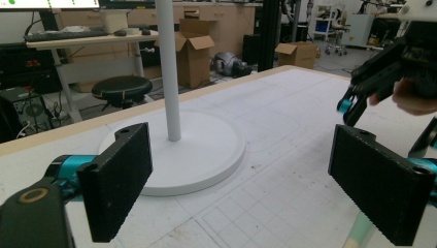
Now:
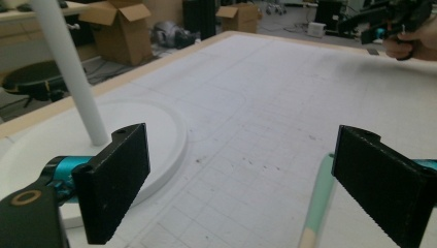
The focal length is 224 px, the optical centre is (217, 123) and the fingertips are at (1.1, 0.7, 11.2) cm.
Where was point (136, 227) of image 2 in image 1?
[199, 206]
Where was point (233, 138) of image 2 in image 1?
[286, 155]
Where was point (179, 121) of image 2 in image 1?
[239, 133]
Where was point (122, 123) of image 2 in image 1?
[191, 127]
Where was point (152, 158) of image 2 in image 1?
[214, 157]
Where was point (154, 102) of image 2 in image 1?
[217, 115]
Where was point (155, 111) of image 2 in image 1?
[218, 122]
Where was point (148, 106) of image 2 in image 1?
[214, 118]
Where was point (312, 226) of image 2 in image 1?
[355, 238]
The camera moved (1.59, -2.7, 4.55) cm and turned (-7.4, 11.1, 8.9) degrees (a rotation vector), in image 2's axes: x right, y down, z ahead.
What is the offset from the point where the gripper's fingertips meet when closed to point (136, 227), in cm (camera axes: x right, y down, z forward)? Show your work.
In image 1: (199, 206)
Lens distortion: small
With the camera's turn undone = (199, 206) rotated by (7.4, -11.1, -8.9) degrees = (167, 181)
Disparity in y = 181 - 227 = -46 px
Pixels from centre = 181 - 123 = 58 px
Depth = (focal length * move down - pixels from centre * move ahead) / disparity = (224 * (-2.7) - 58 * 4.55) / (-46) = (-604.8 - 263.9) / (-46) = -868.7 / (-46) = 18.9 cm
Right of the camera = (x - centre x) * depth / focal length = (136 - 217) * 18.9 / 224 = -6.8 cm
Down from the camera = (y - centre y) * depth / focal length = (227 - 123) * 18.9 / 224 = 8.8 cm
From the fingertips = (right, down, depth) - fingertips = (-6.8, 8.8, 18.9) - (1.1, 0.7, 11.2) = (-7.9, 8.1, 7.7) cm
Between the fingers? no
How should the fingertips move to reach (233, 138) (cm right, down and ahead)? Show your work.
In image 1: (286, 155)
Lens distortion: small
With the camera's turn undone = (286, 155) rotated by (7.4, -11.1, -8.9) degrees = (242, 118)
Disparity in y = 118 - 138 = -20 px
Pixels from centre = 118 - 123 = -5 px
Depth = (focal length * move down - pixels from centre * move ahead) / disparity = (224 * (-2.7) - (-5) * 4.55) / (-20) = (-604.8 - (-22.75)) / (-20) = -582.05 / (-20) = 29.1 cm
Right of the camera = (x - centre x) * depth / focal length = (233 - 217) * 29.1 / 224 = 2.1 cm
Down from the camera = (y - centre y) * depth / focal length = (138 - 123) * 29.1 / 224 = 1.9 cm
From the fingertips = (right, down, depth) - fingertips = (2.1, 1.9, 29.1) - (1.1, 0.7, 11.2) = (1.0, 1.2, 17.9) cm
Between the fingers? no
